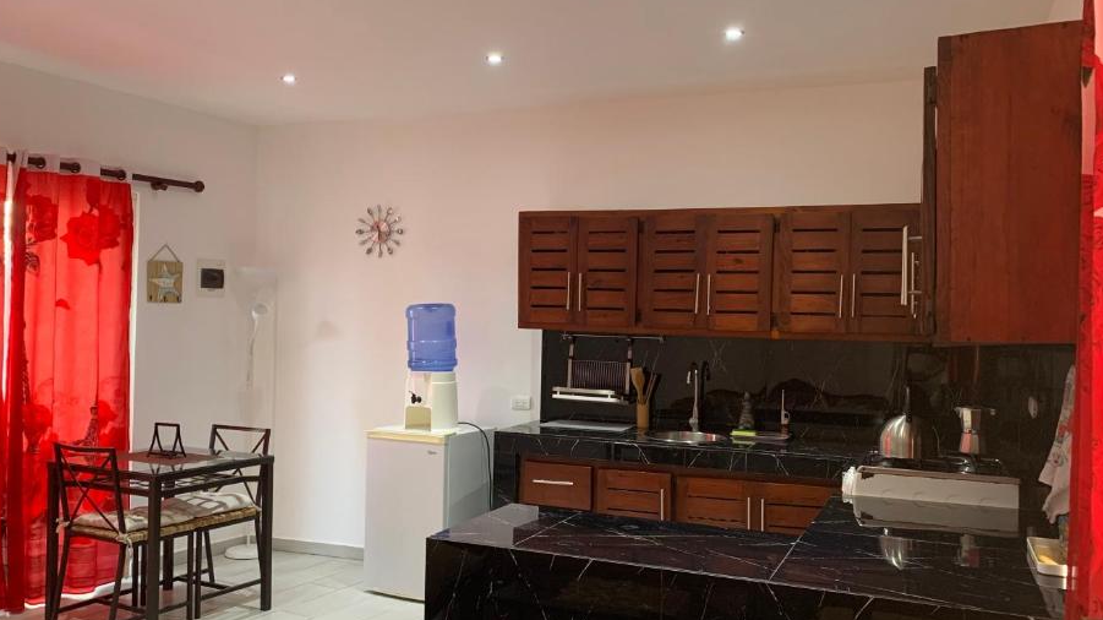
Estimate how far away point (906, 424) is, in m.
3.703
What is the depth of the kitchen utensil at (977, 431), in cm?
383.2
